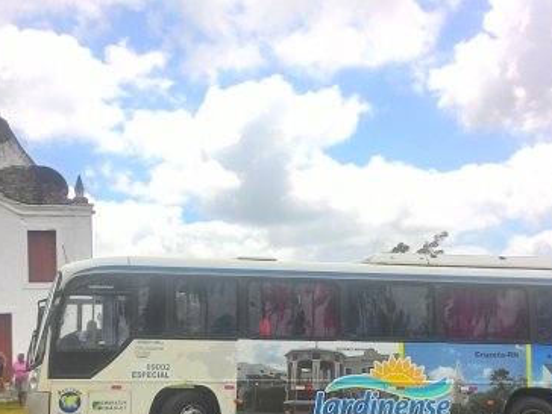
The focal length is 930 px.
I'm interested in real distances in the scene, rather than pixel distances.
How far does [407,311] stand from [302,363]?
6.43 feet

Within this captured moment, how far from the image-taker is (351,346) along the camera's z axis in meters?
14.7

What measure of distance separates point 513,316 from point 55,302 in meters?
7.42

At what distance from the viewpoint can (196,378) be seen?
46.6 ft

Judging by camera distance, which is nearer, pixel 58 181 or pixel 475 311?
pixel 475 311

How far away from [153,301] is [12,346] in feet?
52.0

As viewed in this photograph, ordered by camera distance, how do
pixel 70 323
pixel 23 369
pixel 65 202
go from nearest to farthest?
pixel 70 323, pixel 23 369, pixel 65 202

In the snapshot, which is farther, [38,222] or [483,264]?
[38,222]

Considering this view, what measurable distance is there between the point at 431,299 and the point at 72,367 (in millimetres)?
5844

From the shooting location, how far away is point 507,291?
1538cm

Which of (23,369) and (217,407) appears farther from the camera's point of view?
(23,369)

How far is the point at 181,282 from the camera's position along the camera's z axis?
14.5 metres

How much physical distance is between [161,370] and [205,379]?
2.28ft

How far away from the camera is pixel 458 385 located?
14.9 m

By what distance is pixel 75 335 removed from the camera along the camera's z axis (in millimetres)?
13998

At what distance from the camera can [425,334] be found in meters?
15.0

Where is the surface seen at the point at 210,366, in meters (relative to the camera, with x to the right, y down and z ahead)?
(-1.02, 2.47, 14.27)

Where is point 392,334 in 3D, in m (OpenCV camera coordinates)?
(1.88, 2.07, 14.94)

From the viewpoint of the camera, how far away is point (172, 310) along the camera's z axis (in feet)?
47.2

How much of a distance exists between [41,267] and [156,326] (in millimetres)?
16206

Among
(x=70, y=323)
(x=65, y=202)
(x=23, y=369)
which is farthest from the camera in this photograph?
(x=65, y=202)

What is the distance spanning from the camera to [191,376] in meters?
14.2

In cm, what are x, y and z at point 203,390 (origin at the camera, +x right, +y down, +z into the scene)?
(-112, 284, 1423)
